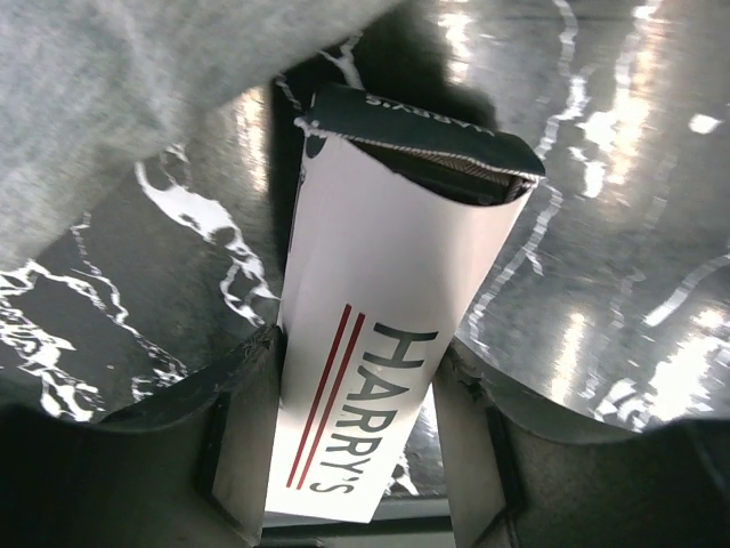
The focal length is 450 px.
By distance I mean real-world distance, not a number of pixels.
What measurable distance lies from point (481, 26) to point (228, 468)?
11.8 centimetres

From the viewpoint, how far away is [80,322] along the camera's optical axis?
0.169m

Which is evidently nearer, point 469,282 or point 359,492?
point 469,282

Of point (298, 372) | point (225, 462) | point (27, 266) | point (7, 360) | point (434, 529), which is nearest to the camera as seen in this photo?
point (225, 462)

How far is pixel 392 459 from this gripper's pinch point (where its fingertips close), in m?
0.045

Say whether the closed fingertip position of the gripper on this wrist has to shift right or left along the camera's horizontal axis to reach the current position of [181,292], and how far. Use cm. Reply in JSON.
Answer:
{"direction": "left", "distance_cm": 6.6}

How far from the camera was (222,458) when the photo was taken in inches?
2.80

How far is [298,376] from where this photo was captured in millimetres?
128

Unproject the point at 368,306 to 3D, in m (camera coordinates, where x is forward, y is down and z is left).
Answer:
(0.107, 0.007, -0.001)

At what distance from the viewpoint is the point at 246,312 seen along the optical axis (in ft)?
0.550

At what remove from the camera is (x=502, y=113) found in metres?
0.128

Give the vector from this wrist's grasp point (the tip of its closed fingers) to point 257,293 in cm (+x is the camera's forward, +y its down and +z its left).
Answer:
(1.3, -1.4, 3.8)

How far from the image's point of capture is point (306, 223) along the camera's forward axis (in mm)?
105

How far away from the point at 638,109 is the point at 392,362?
0.332 ft

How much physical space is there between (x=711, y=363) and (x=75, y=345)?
26.4 cm

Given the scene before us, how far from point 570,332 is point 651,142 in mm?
77

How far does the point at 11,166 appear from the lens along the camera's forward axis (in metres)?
0.095

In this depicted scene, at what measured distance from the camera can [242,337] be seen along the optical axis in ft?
0.573

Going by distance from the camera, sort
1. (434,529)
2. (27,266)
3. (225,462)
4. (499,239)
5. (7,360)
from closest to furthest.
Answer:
(225,462) < (499,239) < (27,266) < (7,360) < (434,529)

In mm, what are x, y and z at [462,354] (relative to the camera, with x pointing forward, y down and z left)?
(113, 19, -24)

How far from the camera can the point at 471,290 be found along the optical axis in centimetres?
11.3

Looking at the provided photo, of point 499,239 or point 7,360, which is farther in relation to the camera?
point 7,360

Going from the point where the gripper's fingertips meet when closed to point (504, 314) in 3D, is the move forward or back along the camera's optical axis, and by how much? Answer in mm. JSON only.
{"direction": "forward", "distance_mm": 21}

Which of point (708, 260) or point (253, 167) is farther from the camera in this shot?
point (708, 260)

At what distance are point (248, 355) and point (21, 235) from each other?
0.196 ft

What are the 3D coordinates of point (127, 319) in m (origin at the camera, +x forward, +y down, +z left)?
(0.169, 0.016, 0.091)

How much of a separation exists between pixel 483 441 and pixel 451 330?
0.042 m
